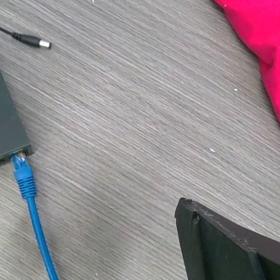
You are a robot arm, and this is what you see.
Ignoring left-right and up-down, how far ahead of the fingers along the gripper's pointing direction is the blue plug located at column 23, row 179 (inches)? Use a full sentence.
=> For the fingertips to be even with the blue plug located at column 23, row 179, the arm must advance 2.7 inches.
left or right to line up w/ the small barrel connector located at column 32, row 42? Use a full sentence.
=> To grasp the small barrel connector located at column 32, row 42, the jaws have to slide left.
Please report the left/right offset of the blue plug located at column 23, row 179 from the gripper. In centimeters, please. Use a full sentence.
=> The left/right gap between the gripper fingers and the blue plug located at column 23, row 179 measures 4.9 centimeters left.
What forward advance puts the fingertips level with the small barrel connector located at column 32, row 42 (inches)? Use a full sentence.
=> Looking down the gripper's axis, the fingertips are behind the small barrel connector located at column 32, row 42 by 7.3 inches.
